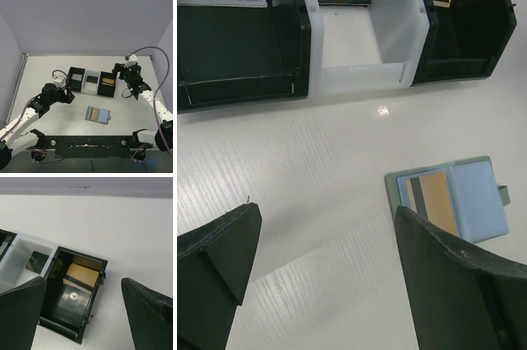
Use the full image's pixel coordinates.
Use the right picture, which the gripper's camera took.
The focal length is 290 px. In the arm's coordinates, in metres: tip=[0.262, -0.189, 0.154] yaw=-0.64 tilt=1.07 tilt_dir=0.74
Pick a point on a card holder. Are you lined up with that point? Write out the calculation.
Card holder: pixel (474, 200)
Spot straight below the gripper: (286, 214)
Offset right in the picture ≈ 0.226 m
Offset up in the picture ≈ 0.019 m
Picture right, in the arm's axes = (cos(yaw), sin(yaw)) = (cos(-0.64), sin(-0.64)) = (0.802, -0.597)
Picture up, in the arm's axes = (-sin(yaw), cos(yaw)) = (0.597, 0.802)
Move = offset right × picture right + offset up × picture up = 0.226 × (0.802, -0.597) + 0.019 × (0.597, 0.802) = (0.193, -0.120) m
Target = tip + move = (0.262, -0.189) + (0.193, -0.120) = (0.455, -0.309) m
Length of the move = √(0.193² + (-0.120)²) = 0.227 m
Lined up (within 0.02 m)? 0.227 ≥ 0.02, so no
